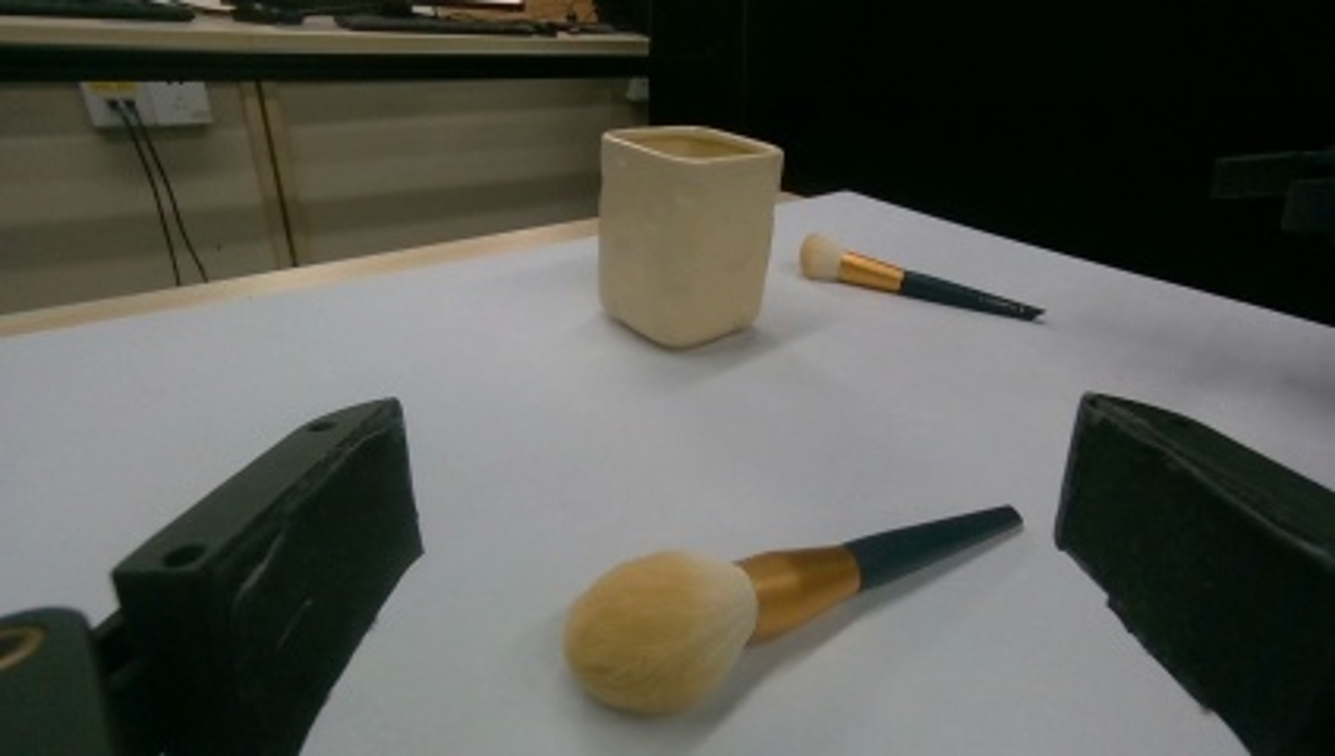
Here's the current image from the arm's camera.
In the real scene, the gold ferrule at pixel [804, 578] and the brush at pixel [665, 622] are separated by 5 centimetres, point to point.
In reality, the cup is 10 centimetres wide.
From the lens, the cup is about 34 centimetres away.
